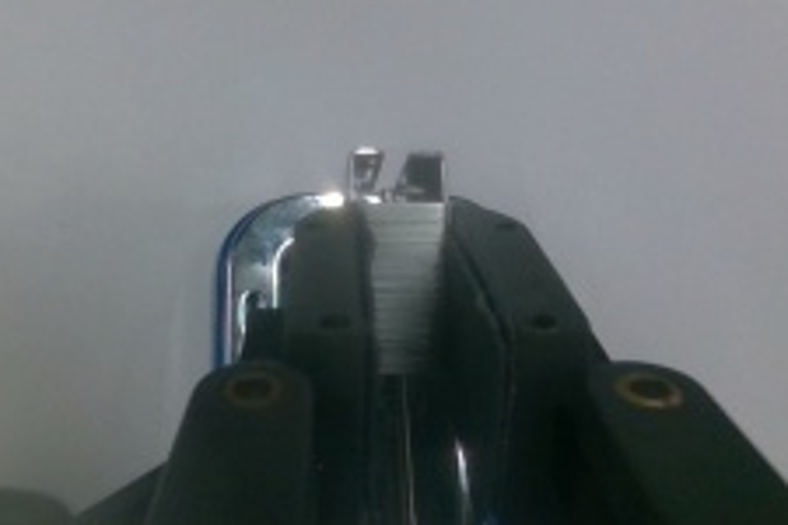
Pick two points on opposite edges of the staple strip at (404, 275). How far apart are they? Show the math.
Physical size ≈ 2.1 cm
Opposite edges: (404, 204), (404, 372)
Size in pixels = 372 − 204 = 168 px
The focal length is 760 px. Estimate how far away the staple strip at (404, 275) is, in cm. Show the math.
Depth = focal length × physical size ÷ size in pixels = 760 × 2.1 ÷ 168 = 9.5 cm
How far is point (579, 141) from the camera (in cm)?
16.6
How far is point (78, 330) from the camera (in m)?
0.142
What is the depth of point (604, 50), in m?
0.176
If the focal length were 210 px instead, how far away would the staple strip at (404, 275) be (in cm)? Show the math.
Depth = focal length × physical size ÷ size in pixels = 210 × 2.1 ÷ 168 = 2.6 cm
